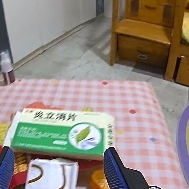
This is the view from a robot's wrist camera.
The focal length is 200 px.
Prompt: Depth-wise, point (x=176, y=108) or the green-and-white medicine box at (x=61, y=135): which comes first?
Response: green-and-white medicine box at (x=61, y=135)

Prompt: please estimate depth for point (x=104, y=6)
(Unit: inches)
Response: 106.6

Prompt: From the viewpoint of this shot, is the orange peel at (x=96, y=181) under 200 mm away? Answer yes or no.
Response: no

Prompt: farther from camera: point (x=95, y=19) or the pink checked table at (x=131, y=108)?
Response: point (x=95, y=19)

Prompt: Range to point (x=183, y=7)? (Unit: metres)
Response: 1.111

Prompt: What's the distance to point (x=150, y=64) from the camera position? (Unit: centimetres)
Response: 154.4

